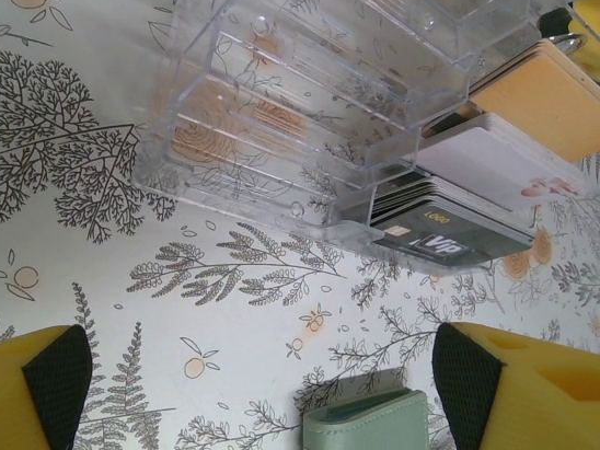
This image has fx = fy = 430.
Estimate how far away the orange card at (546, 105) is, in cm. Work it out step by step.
Physical span ≈ 3.3 cm
Endpoints: (529, 134), (572, 63)
Span in the image = √((572 − 529)² + (134 − 63)²) = 83 px
Distance = focal length × physical span ÷ span in the image = 430 × 3.3 ÷ 83 = 17.1 cm
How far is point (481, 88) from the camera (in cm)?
17.4
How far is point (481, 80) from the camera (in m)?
0.175
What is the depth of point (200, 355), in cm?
17.4
